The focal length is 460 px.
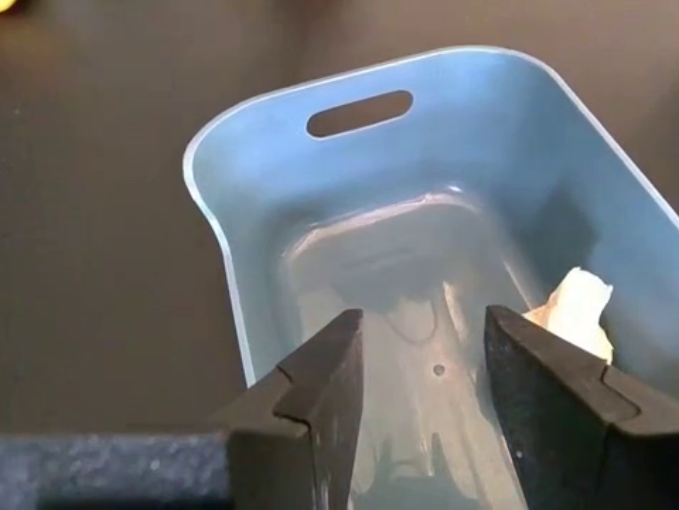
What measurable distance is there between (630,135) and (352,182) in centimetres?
16.9

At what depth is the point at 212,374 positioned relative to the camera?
208mm

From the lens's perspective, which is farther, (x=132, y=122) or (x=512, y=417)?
(x=132, y=122)

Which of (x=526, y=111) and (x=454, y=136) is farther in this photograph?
(x=454, y=136)

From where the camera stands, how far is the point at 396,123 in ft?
0.664

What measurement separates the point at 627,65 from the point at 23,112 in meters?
0.396

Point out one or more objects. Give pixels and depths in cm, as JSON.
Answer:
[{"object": "garlic bulb", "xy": [573, 315], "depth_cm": 14.4}]

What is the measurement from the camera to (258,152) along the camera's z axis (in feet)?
0.635

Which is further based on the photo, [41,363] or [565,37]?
[565,37]

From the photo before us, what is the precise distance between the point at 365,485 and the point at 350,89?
154 millimetres

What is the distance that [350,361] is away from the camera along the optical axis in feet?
0.261

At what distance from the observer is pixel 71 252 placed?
251mm

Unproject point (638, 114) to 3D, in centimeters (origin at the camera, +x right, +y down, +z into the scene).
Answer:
(18.0, -8.5, 26.2)

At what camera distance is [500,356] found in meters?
0.088

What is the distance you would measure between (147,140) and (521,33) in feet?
0.850

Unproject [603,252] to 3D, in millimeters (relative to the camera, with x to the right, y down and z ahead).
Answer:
(99, -1, 164)

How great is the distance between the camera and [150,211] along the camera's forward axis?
0.852ft

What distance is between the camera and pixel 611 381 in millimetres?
64
